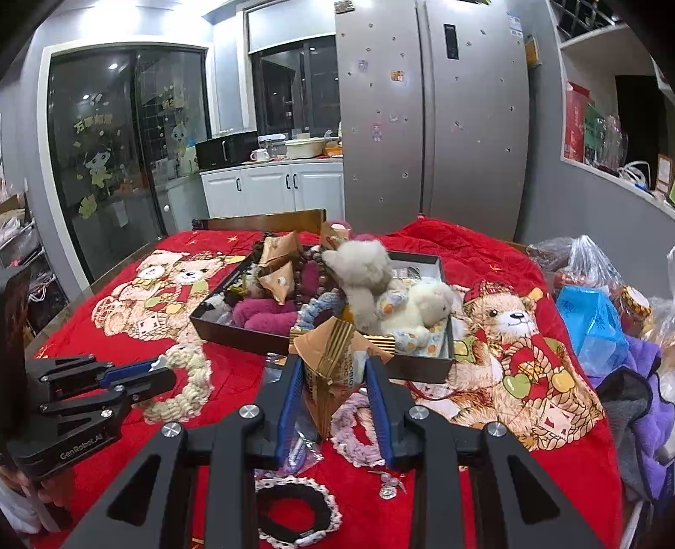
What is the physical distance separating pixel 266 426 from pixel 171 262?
56.8 centimetres

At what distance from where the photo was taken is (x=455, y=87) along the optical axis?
2.761 ft

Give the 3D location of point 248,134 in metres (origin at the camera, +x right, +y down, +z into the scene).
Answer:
(-0.705, -1.138, 1.818)

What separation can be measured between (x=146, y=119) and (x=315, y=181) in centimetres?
140.3

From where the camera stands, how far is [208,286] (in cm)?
41.4

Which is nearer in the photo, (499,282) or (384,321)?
(384,321)

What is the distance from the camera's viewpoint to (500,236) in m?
1.12

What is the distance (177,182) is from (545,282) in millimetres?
2437

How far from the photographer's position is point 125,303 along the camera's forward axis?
1.242ft

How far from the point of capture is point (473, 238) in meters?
0.48

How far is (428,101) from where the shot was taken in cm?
92.3

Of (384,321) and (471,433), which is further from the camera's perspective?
(384,321)

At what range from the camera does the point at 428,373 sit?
234 mm

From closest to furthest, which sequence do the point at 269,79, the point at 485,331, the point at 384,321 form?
the point at 384,321
the point at 485,331
the point at 269,79

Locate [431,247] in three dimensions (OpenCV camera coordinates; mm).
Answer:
(181, -53, 483)

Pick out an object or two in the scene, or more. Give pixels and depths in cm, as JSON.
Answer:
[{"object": "pink scrunchie", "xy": [360, 428], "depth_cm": 20.5}, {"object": "small charm", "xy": [387, 488], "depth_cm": 15.2}, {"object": "black-and-white scrunchie", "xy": [296, 514], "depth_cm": 13.4}, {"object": "brown-gold pyramid packet", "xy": [334, 360], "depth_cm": 10.5}]

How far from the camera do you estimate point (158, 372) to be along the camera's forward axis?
143mm

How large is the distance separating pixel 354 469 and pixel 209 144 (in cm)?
223.1
